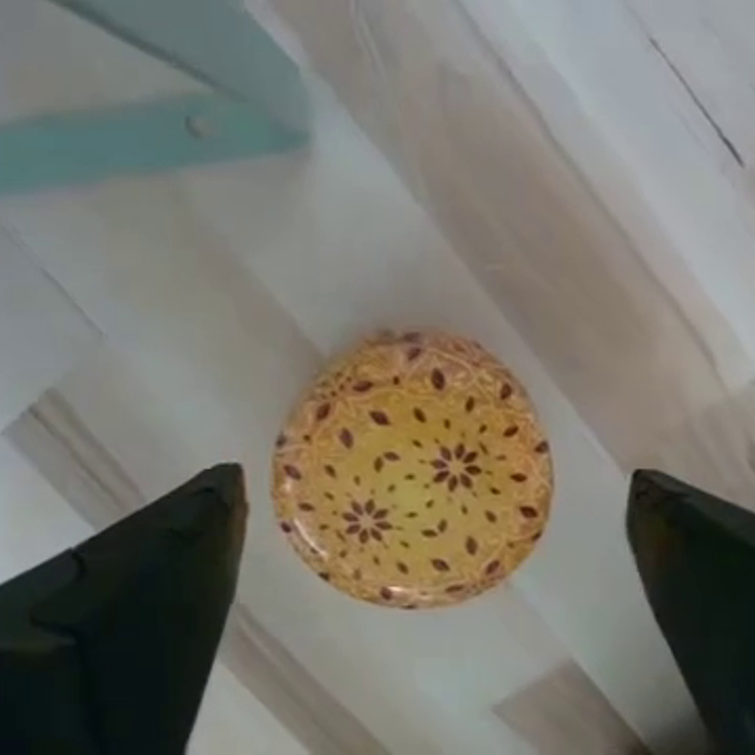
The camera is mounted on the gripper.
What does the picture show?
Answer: The picture shows a gripper's view of a round, floral-patterned yellow-orange object on a whitewashed wood-look surface.
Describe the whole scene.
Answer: A round, glossy yellow-orange object with dark flower and leaf shapes sits on a surface of pale wood-look planks. Two dark gripper fingers reach in from the lower left and lower right, on either side of it. Part of a teal structure shows at the upper left.
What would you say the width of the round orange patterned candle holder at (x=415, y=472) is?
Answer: about 6.2 centimetres
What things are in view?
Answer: A round yellow-orange patterned object, two dark gripper fingers, a teal piece of furniture or frame, and a pale wood-plank surface.
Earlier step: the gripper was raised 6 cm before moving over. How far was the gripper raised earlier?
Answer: The gripper was raised 6 cm.
